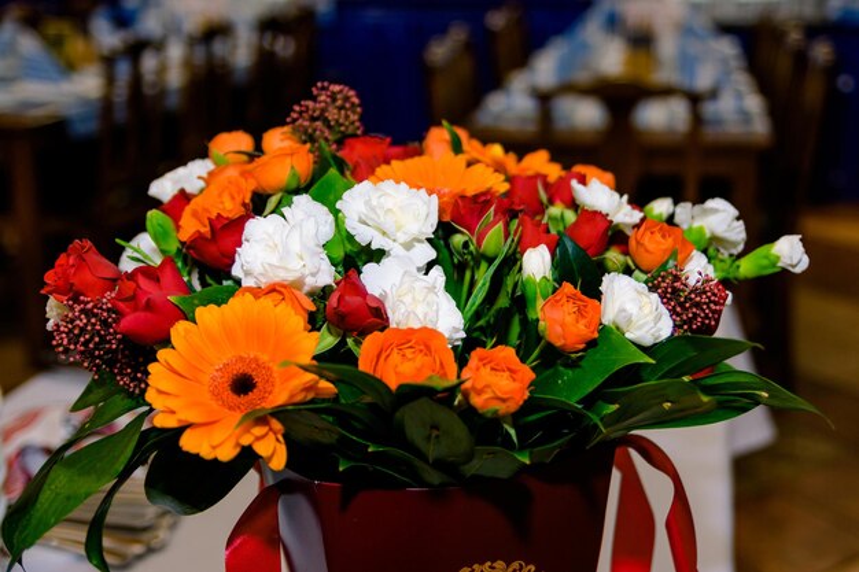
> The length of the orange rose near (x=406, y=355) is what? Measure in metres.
Approx. 0.046 metres.
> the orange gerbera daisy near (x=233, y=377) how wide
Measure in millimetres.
Approx. 89 millimetres.
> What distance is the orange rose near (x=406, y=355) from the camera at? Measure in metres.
Approx. 0.849 metres.
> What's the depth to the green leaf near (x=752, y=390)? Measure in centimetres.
Approx. 93.8 centimetres.
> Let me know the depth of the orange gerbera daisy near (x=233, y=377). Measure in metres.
Approx. 0.851 metres.
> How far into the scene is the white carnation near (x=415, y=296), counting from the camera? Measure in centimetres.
Approx. 88.1 centimetres.
